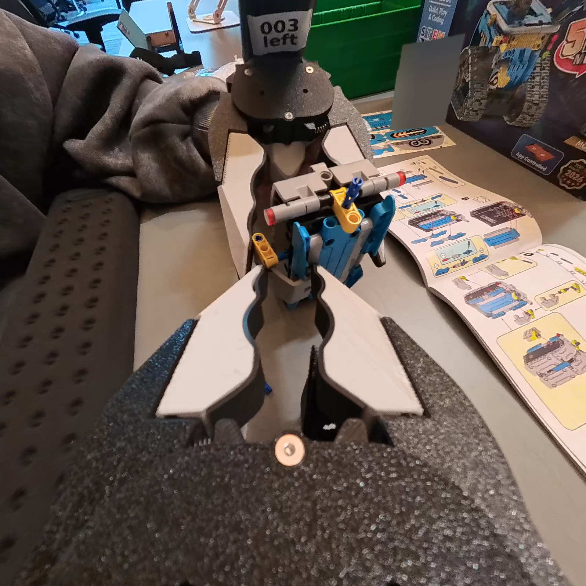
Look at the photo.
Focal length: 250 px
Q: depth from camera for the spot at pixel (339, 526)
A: 4.1 centimetres
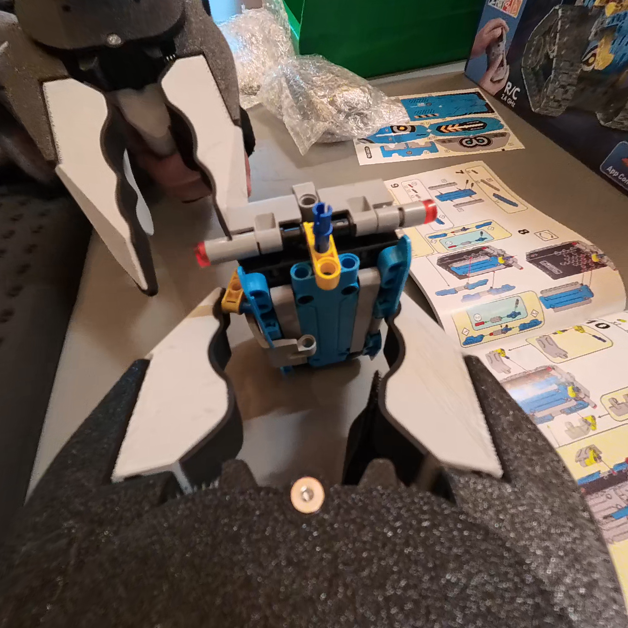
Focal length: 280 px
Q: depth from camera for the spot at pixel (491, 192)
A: 25.6 centimetres
